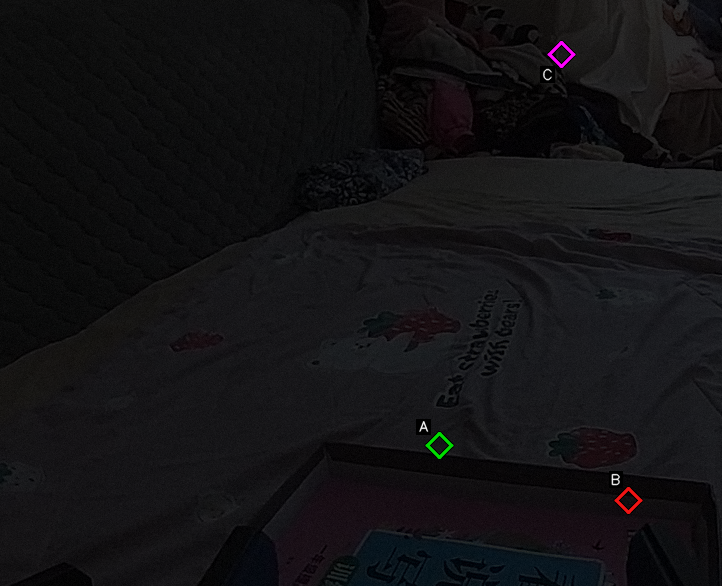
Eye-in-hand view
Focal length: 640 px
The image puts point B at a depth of 39.9 cm.
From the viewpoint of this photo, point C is 227.4 cm away.
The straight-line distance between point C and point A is 216.4 cm.
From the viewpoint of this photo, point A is 52.3 cm away.
